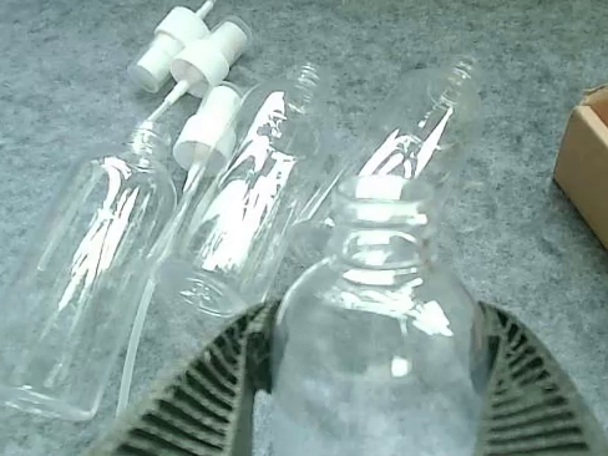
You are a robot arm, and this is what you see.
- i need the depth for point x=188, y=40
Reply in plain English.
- The depth of point x=188, y=40 is 27.5 cm.
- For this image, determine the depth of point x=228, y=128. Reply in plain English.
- Point x=228, y=128 lies at roughly 24.2 cm from the camera.
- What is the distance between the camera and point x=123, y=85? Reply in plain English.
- The depth of point x=123, y=85 is 28.7 cm.
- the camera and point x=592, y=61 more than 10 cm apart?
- Yes.
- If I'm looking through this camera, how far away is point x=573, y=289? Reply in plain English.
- Measured from the camera, point x=573, y=289 is 19.8 cm away.
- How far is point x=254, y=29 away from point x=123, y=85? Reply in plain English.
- A string stretched from point x=254, y=29 to point x=123, y=85 would measure 7.3 cm.
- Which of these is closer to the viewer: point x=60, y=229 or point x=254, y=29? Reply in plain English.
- Checking point x=60, y=229 against point x=254, y=29, the one with less depth is point x=60, y=229.
